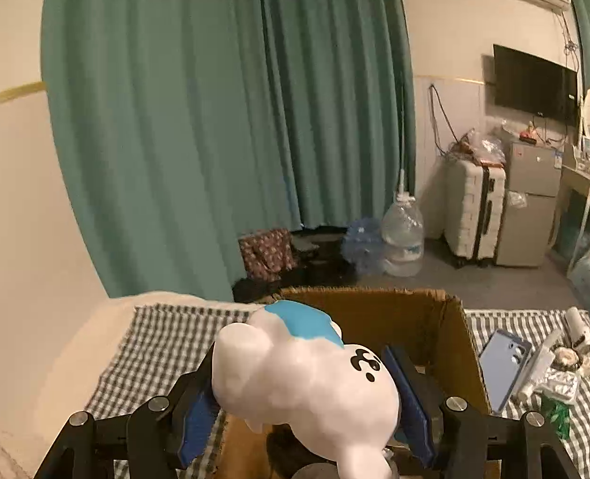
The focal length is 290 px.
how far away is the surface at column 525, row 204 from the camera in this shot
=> about 1.24 meters
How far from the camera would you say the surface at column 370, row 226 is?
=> about 1.67 meters
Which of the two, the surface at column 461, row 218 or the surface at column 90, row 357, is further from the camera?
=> the surface at column 461, row 218
